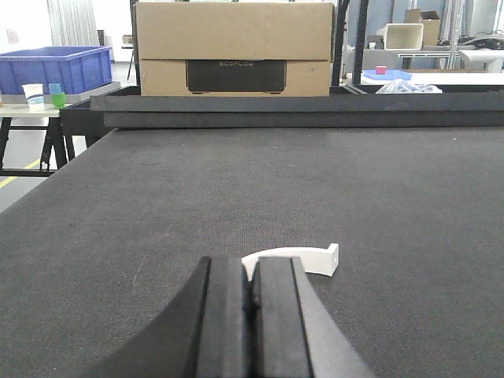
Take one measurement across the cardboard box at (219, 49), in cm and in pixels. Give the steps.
Real span ~ 45.5 cm
Endpoints: (138, 49), (330, 49)
Span in the image = 330 - 138 = 192 px
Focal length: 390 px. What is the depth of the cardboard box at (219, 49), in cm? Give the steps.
Depth = focal length * real span / span in the image = 390 * 45.5 / 192 = 92.4 cm
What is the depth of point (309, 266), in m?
0.384
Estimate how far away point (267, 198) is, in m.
0.561
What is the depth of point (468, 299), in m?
0.352
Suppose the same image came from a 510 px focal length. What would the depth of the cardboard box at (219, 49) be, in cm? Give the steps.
Depth = focal length * real span / span in the image = 510 * 45.5 / 192 = 120.9 cm
